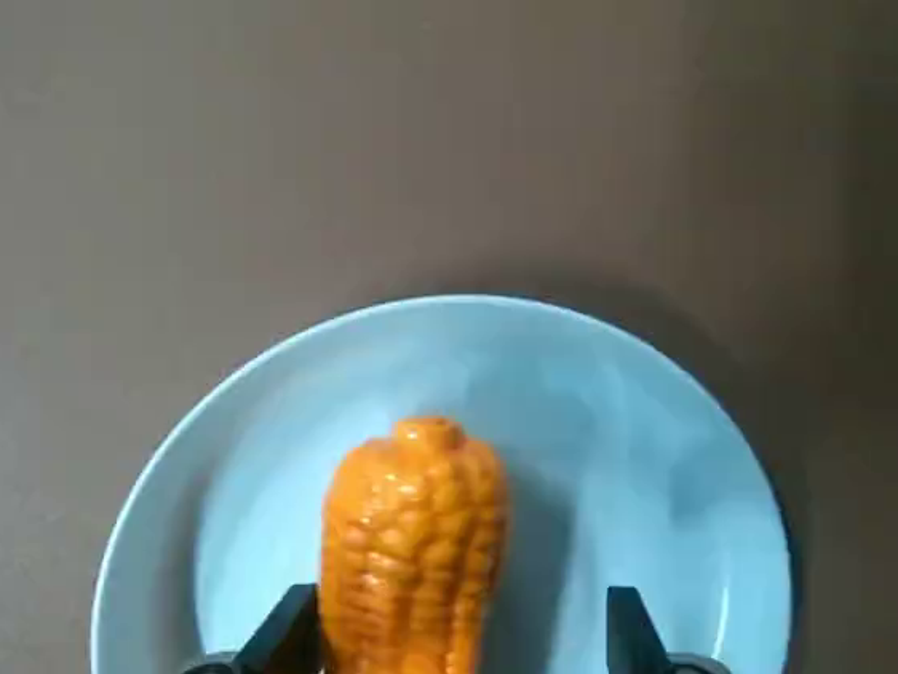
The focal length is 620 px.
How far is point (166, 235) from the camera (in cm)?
15.6
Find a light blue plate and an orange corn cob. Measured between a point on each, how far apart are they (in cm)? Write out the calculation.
Light blue plate: at (660, 479), depth ≈ 18.1 cm
Orange corn cob: at (413, 559), depth ≈ 13.4 cm
Gap across the image ≈ 6.6 cm
Depth gap = 18.1 − 13.4 = 4.7 cm
Distance = √(gap across the image² + depth gap²) = √(6.6² + 4.7²) = 8.1 cm
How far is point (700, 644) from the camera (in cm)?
19.1
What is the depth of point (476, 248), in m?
0.168
